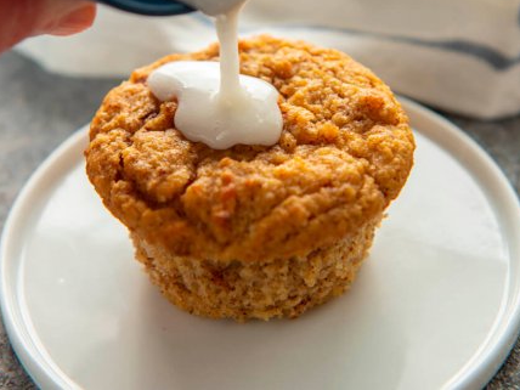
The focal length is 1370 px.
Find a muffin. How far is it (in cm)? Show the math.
Position in the image: (256, 191)
Edges: (118, 218), (412, 145)
Size in the image = √((412 − 118)² + (218 − 145)²) = 303 px
Real size ≈ 7.0 cm
Depth = focal length × real size / size in the image = 1370 × 7.0 / 303 = 31.7 cm
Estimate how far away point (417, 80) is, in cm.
40.3
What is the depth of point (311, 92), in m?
0.34
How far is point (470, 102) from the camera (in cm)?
39.8
